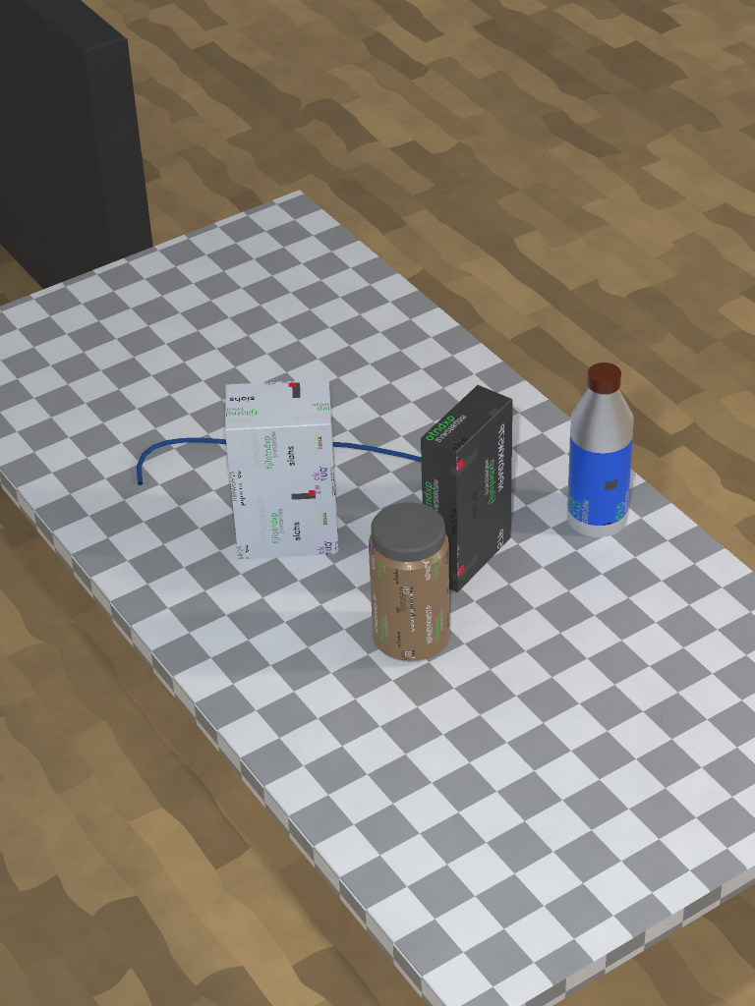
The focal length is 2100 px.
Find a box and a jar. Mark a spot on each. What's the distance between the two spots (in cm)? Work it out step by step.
Box: pixel (281, 468), depth ≈ 190.9 cm
Jar: pixel (409, 582), depth ≈ 180.3 cm
Difference across the image ≈ 15.2 cm
Depth difference = 190.9 - 180.3 = 10.6 cm
Straight-line distance = √(difference across the image² + depth difference²) = √(15.2² + 10.6²) = 18.5 cm
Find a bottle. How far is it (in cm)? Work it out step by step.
Pixel: (600, 456)
Edges: (569, 448), (631, 451)
Size in pixels = √((631 - 569)² + (451 - 448)²) = 62 px
True size ≈ 5.7 cm
Depth = focal length × true size / size in pixels = 2100 × 5.7 / 62 = 193.1 cm
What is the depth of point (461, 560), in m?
1.918
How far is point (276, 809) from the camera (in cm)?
176.5
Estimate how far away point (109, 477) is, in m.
2.076
